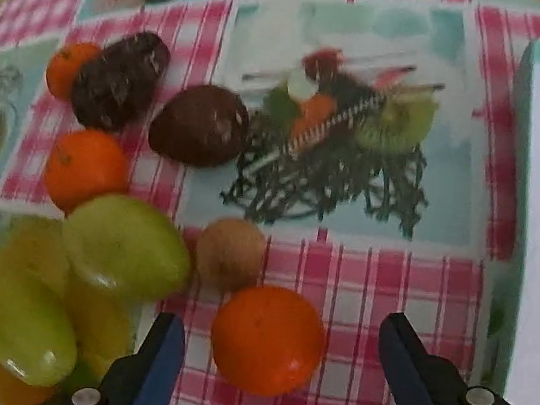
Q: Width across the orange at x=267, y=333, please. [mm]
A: approx. 35 mm
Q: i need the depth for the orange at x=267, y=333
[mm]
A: approx. 113 mm
